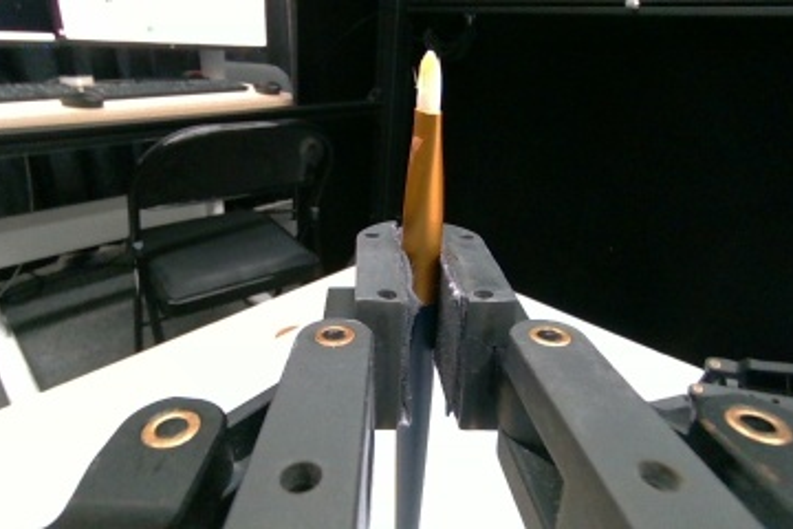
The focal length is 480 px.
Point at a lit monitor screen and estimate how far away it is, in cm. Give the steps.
Position in the image: (159, 20)
Opposite edges: (62, 24), (265, 24)
Span in pixels = 265 - 62 = 203 px
Physical span: about 58.5 cm
Depth = focal length * physical span / span in pixels = 480 * 58.5 / 203 = 138.3 cm
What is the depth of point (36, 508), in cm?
32.1
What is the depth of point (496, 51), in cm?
126.0
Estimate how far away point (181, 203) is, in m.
1.001
